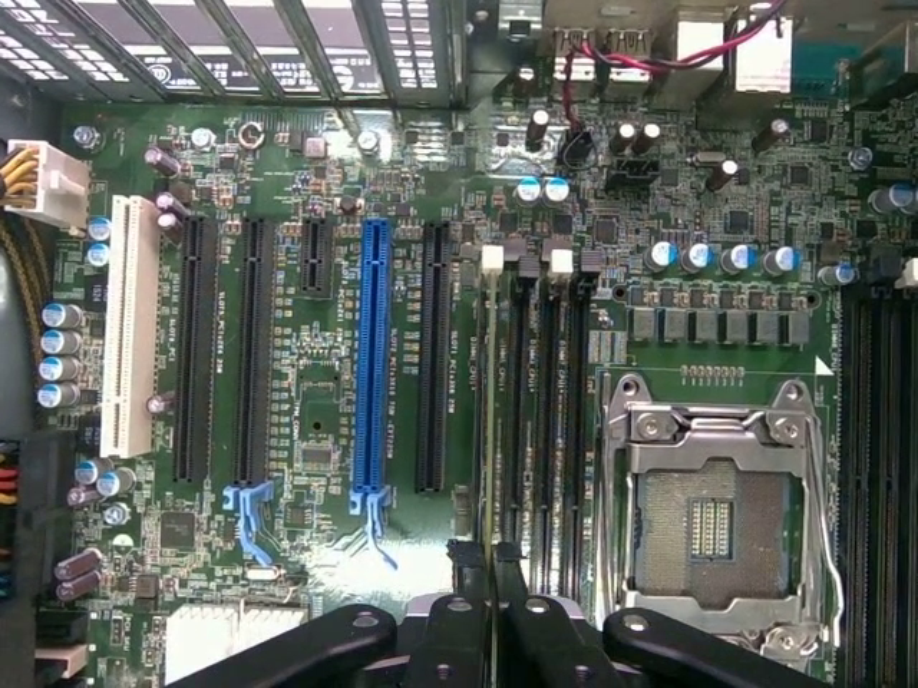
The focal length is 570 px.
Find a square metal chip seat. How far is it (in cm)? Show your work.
Pixel: (717, 503)
Opposite edges: (629, 518), (824, 505)
Apparent size = √((824 - 629)² + (518 - 505)²) = 195 px
Physical size ≈ 6.6 cm
Distance from the camera = focal length × physical size / apparent size = 570 × 6.6 / 195 = 19.3 cm
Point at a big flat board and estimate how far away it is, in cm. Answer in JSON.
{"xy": [332, 574], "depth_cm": 19.3}
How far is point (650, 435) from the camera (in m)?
0.19
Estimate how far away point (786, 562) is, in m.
0.19
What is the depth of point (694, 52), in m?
0.17
